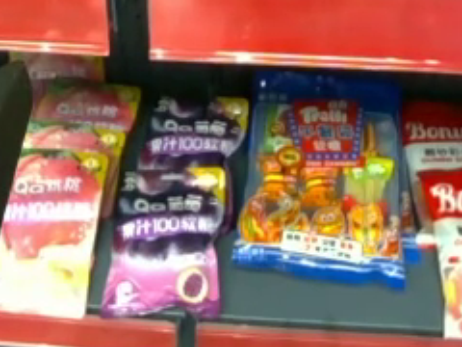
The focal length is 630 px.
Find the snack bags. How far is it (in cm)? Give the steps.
Pixel: (312, 180)
Opposite edges: (248, 166), (399, 185)
Size in pixels = √((399 - 248)² + (185 - 166)²) = 152 px
Physical size ≈ 15.1 cm
Distance = focal length · physical size / size in pixels = 630 · 15.1 / 152 = 62.6 cm
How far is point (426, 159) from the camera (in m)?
0.65
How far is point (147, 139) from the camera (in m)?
0.68
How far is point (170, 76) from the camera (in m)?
0.73
